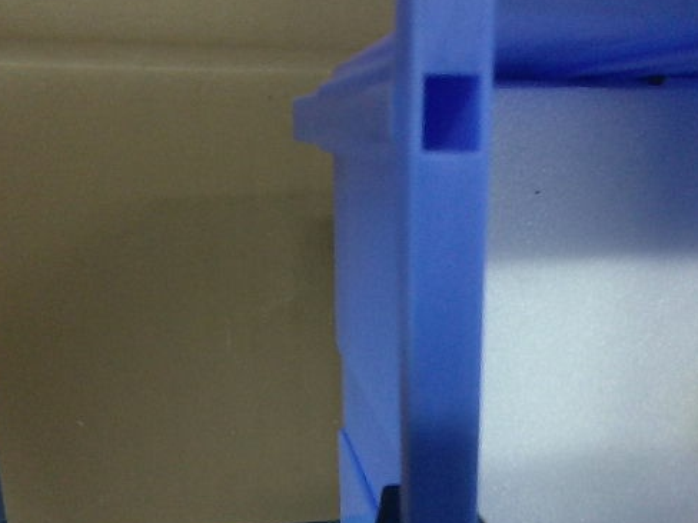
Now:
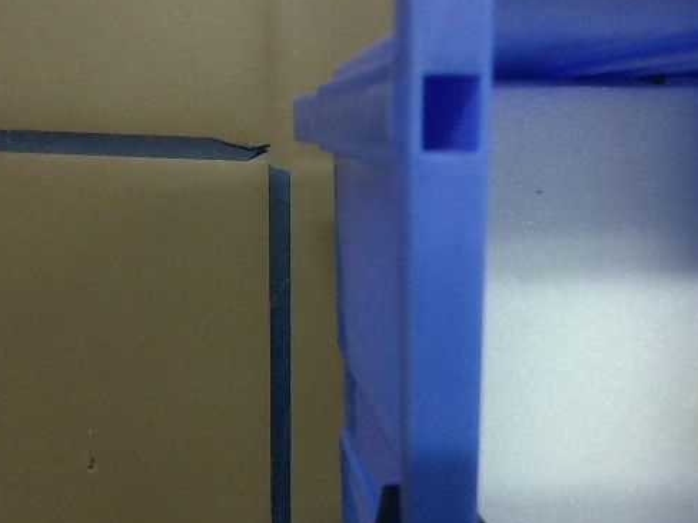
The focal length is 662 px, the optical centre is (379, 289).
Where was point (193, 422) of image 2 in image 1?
out of view
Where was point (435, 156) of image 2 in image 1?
moved
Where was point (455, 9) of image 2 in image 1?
moved
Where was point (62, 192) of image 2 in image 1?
out of view
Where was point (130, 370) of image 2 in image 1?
out of view
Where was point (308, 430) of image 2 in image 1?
[4, 361]
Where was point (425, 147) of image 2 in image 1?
moved
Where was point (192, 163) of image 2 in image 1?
out of view
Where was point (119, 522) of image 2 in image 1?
out of view
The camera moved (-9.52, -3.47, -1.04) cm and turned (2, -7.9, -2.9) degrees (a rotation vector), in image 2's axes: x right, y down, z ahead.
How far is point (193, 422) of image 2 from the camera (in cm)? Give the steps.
In image 1: out of view, so can't triangulate
Depth by eye ~ 33.1 cm
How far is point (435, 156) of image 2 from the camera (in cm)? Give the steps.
In image 1: it moved, so can't triangulate
Depth by eye ~ 9.7 cm
